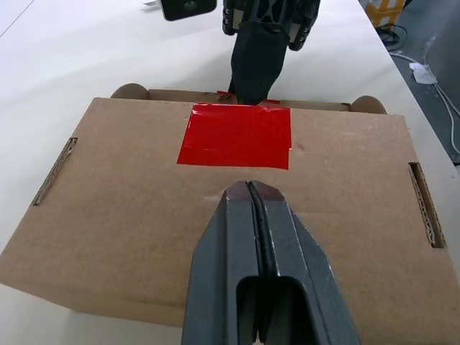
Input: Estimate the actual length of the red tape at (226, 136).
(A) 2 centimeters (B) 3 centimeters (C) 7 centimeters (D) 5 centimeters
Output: (D)
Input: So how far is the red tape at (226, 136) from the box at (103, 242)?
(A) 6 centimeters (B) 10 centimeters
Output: (A)
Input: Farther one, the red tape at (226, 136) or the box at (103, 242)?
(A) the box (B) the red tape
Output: (B)
